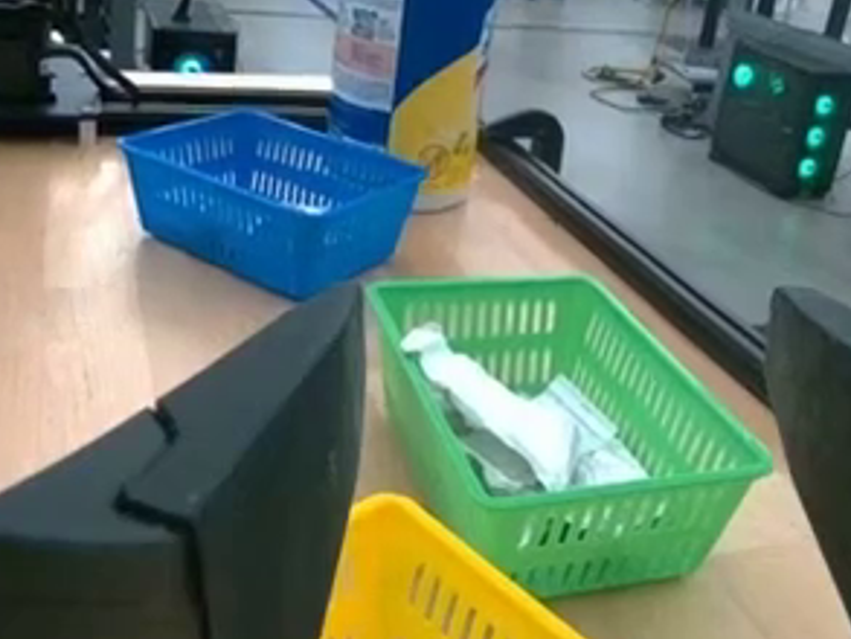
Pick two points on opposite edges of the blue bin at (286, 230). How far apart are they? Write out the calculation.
Physical size ~ 17.7 cm
Opposite edges: (120, 140), (393, 247)
Apparent size = sqrt((393 - 120)**2 + (247 - 140)**2) = 293 px
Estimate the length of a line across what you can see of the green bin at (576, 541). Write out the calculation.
Physical size ~ 16.7 cm
Opposite edges: (404, 283), (691, 571)
Apparent size = sqrt((691 - 404)**2 + (571 - 283)**2) = 407 px
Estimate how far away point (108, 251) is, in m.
0.547
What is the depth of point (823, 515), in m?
0.092
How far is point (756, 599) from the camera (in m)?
0.370
